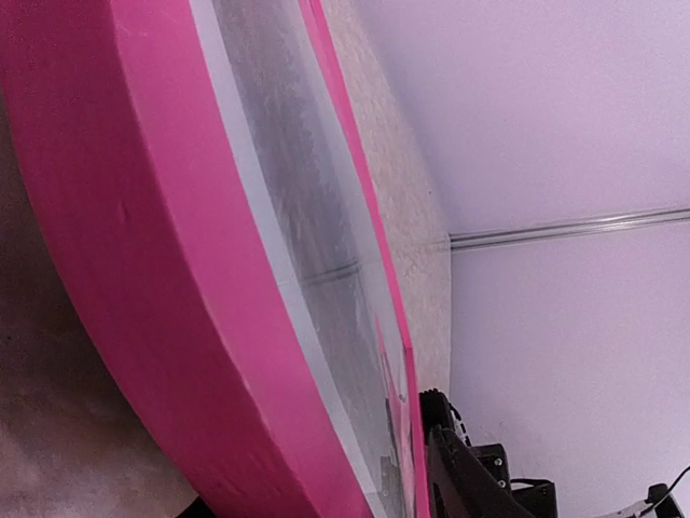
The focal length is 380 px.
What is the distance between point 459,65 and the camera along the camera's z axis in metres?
0.53

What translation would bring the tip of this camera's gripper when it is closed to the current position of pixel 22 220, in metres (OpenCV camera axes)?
(-0.110, -0.064, 0.001)

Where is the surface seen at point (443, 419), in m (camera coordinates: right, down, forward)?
(0.094, 0.153, 0.337)

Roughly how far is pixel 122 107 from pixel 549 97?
26.65 inches

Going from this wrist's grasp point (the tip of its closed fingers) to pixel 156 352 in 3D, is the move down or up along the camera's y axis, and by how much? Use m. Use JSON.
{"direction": "up", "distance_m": 0.037}

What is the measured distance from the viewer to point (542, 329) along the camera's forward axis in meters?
0.74

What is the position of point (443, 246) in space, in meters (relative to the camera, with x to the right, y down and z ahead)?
(0.204, -0.028, 0.783)

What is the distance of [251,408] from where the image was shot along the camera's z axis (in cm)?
5.2

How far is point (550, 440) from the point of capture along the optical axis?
0.61m

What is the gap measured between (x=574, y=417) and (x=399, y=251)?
20.35 inches

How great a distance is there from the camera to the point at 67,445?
0.319 feet

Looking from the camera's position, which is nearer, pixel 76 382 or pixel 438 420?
pixel 76 382

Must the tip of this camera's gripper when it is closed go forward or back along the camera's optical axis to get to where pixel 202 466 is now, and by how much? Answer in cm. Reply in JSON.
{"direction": "back", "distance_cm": 3.9}

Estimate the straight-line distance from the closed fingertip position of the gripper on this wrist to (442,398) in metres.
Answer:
0.28

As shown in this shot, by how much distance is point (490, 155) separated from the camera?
26.92 inches

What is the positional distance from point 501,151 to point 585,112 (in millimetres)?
183

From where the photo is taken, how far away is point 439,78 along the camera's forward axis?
0.55 m

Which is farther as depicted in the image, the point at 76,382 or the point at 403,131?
the point at 403,131

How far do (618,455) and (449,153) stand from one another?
2.240 feet

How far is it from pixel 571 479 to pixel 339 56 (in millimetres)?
795

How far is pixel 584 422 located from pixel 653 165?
21.67 inches

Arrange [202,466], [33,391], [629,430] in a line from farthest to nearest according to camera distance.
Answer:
[629,430], [33,391], [202,466]

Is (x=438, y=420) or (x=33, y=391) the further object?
(x=438, y=420)

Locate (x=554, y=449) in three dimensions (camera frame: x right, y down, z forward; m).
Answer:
(0.405, 0.368, 0.601)

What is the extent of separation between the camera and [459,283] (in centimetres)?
89.0

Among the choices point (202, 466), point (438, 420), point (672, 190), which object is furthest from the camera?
point (672, 190)

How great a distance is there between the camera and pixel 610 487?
1.660 feet
